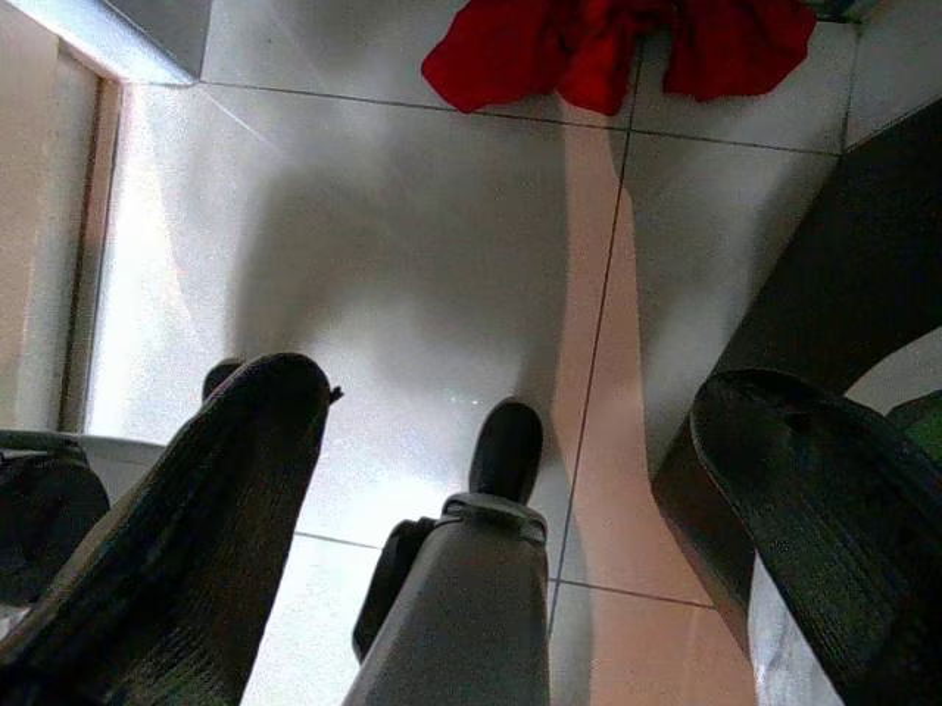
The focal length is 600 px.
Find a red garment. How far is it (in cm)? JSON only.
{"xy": [508, 50], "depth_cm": 58.1}
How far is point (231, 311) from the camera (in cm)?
66.2
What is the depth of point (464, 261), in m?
0.634
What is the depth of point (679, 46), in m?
0.589
